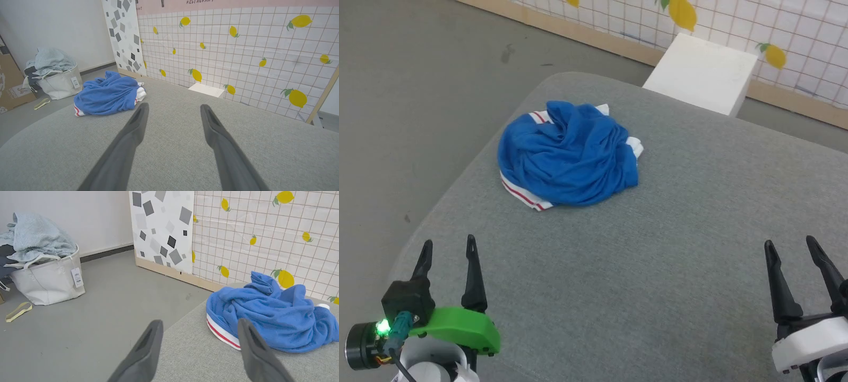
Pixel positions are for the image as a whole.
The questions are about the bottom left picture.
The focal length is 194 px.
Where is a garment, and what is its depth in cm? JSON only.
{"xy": [275, 316], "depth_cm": 27.9}
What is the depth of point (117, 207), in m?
1.60
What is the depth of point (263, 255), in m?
0.93
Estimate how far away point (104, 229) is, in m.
1.59
